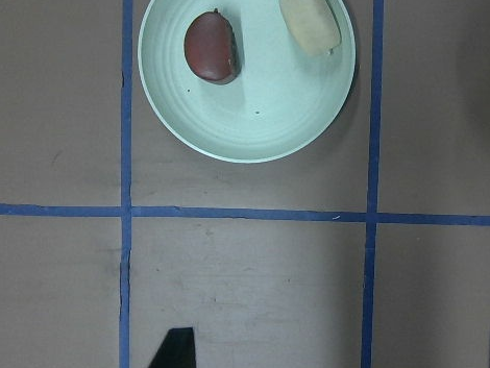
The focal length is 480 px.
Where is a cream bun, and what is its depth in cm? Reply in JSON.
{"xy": [311, 17], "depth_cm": 42.6}
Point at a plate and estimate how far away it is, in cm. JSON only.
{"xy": [267, 138], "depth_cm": 46.6}
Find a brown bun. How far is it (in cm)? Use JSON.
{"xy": [212, 47], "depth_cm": 42.5}
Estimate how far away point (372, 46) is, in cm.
46.6
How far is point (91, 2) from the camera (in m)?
0.47
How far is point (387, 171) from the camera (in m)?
0.47
